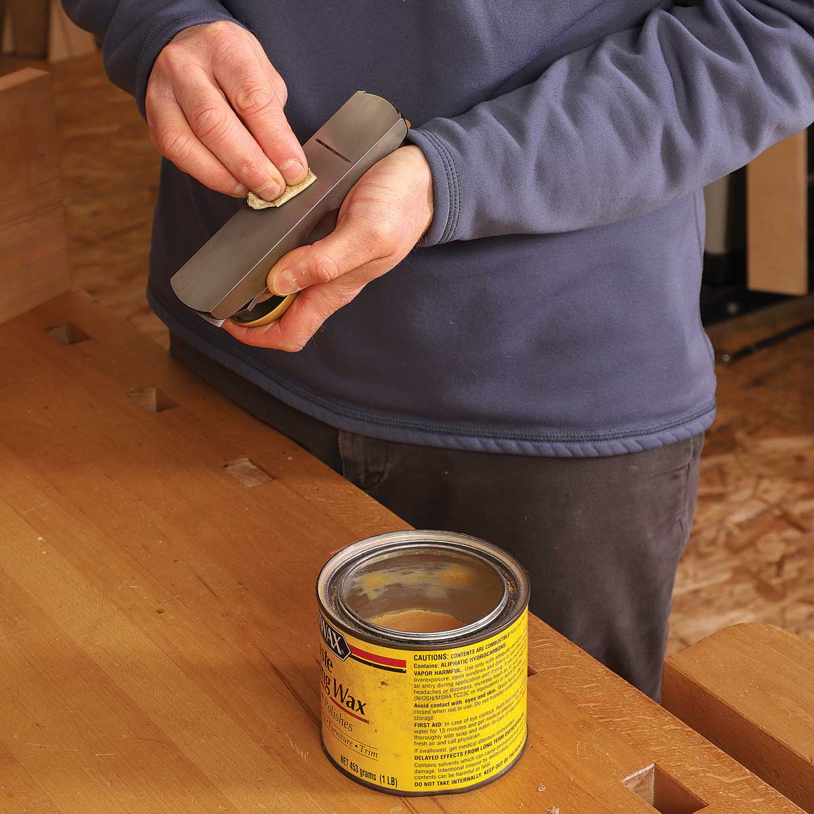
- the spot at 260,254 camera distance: 906 millimeters.
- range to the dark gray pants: 1092 millimeters.
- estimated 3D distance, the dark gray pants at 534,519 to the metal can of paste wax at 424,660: 317 millimeters.
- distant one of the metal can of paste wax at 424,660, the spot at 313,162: The spot at 313,162.
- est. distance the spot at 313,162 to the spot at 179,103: 93 millimeters.
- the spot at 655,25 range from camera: 994 millimeters.
